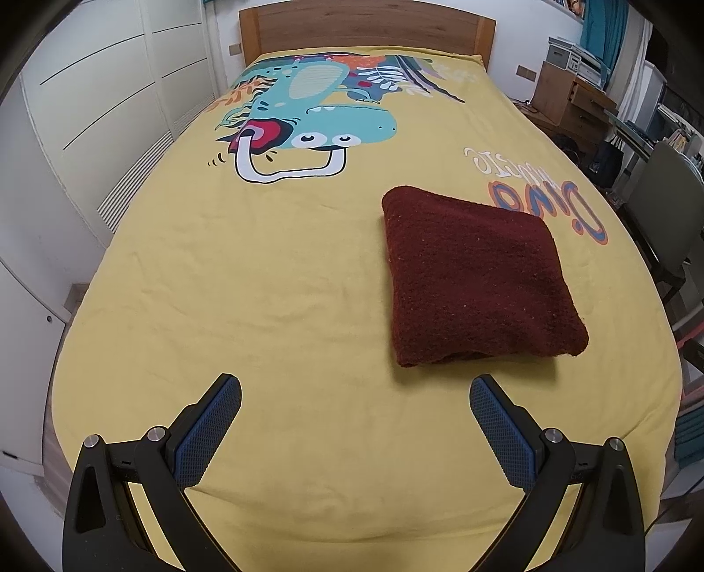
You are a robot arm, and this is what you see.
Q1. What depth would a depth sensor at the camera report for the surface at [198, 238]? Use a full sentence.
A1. From the look of it, the surface at [198, 238] is 15.8 inches from the camera.

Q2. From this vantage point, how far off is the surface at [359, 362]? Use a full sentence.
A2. From where the picture was taken, the surface at [359, 362] is about 12.0 inches away.

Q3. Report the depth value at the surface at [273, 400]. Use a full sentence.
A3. Looking through the camera, the surface at [273, 400] is about 11.0 inches away.

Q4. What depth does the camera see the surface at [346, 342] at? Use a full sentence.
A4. The camera sees the surface at [346, 342] at a depth of 12.4 inches.

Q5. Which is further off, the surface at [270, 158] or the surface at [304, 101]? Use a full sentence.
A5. Of the surface at [270, 158] and the surface at [304, 101], the one farther from the camera is the surface at [304, 101].

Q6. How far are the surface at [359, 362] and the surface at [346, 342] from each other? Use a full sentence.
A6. From the surface at [359, 362] to the surface at [346, 342] it is 1.1 inches.

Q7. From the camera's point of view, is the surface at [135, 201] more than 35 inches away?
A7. No

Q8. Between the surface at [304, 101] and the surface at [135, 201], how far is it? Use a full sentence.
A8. The distance separating the surface at [135, 201] and the surface at [304, 101] is roughly 24.3 inches.

